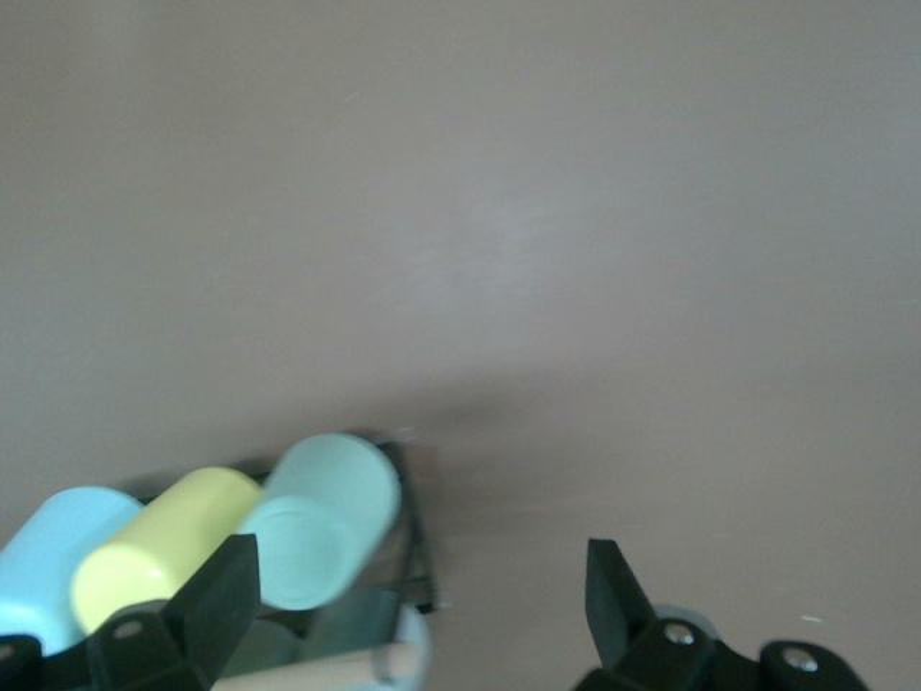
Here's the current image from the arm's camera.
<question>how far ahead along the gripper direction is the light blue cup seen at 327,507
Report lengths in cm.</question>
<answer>roughly 10.8 cm</answer>
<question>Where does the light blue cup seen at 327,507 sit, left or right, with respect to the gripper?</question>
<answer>left</answer>
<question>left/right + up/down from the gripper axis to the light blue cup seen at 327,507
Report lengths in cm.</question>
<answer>5.6 cm to the left, then 3.2 cm down</answer>
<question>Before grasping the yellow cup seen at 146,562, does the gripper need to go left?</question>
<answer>yep</answer>
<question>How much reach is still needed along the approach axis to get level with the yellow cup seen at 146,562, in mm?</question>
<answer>roughly 96 mm</answer>
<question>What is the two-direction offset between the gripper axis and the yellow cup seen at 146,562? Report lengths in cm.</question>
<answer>14.0 cm to the left, then 5.4 cm down</answer>
